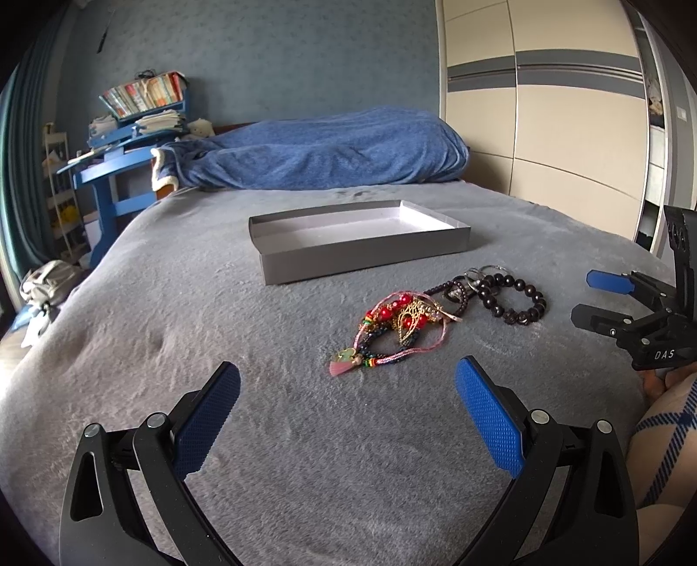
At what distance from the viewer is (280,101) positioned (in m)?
1.45

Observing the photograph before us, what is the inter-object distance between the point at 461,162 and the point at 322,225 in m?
0.92

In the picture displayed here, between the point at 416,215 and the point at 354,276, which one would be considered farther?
the point at 416,215

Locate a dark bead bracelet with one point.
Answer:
(519, 300)

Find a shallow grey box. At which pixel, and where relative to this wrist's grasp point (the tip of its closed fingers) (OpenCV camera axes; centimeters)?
(435, 237), offset (11.2, -10.0, 19.9)

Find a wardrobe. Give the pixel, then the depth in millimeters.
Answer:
[545, 131], 1002 millimeters

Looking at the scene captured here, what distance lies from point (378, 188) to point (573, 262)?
70.3 cm

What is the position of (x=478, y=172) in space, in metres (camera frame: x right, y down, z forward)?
(0.935, -0.831, 1.644)

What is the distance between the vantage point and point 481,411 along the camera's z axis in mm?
83

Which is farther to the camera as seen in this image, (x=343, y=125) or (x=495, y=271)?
(x=343, y=125)

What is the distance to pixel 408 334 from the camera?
199 mm

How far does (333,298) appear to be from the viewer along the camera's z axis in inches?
10.17

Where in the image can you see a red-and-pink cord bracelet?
(393, 330)

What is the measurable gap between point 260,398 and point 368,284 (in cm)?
16.7

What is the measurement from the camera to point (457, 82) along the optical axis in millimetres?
1534

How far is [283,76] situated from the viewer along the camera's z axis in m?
1.37

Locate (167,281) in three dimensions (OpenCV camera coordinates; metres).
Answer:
(-0.229, -0.008, 0.283)

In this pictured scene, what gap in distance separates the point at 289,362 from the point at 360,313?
82mm

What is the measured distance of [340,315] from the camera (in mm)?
235

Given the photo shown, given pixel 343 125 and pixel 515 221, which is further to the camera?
pixel 343 125

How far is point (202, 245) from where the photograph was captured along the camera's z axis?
0.40 metres

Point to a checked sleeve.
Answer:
(670, 423)
